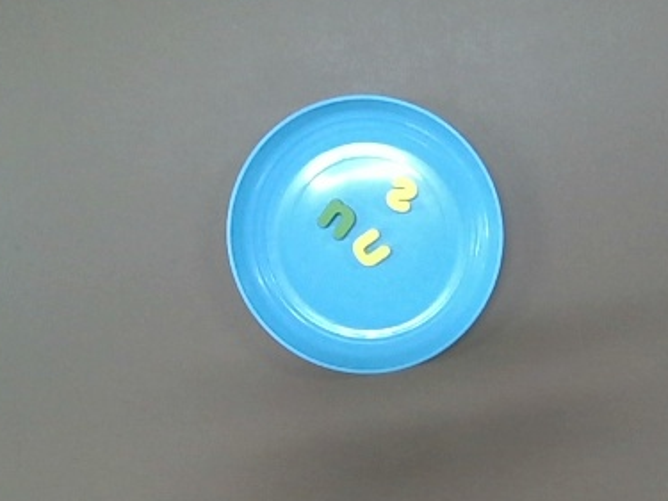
(1) What's the camera's distance to the spot at pixel column 451, row 238?
Solution: 50.4 cm
(2) distance from the spot at pixel column 2, row 197 to the spot at pixel column 334, row 9?
Solution: 28.4 cm
(3) Depth of the spot at pixel column 273, row 177 from the viewer?
Solution: 51.4 cm
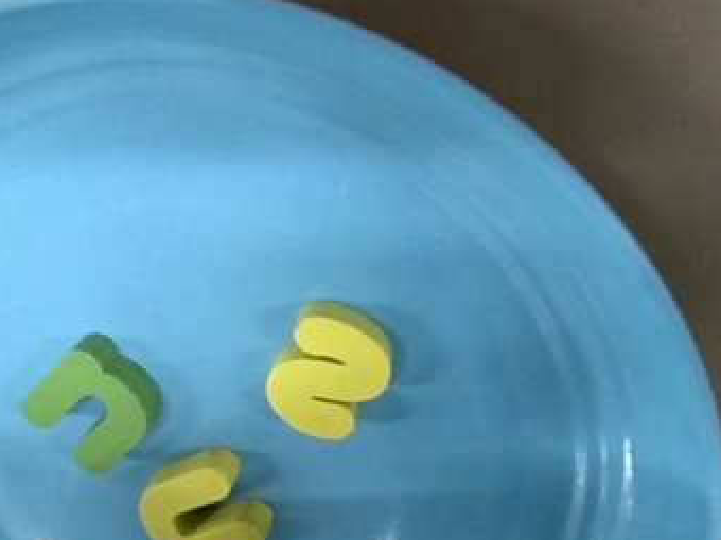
(4) What's the camera's distance to the spot at pixel column 153, row 159?
Solution: 14.1 cm
(5) distance from the spot at pixel column 448, row 155 to the spot at pixel column 702, row 64?
Solution: 4.3 cm
(6) Depth of the spot at pixel column 196, row 435 from the viewer?
Solution: 16.2 cm
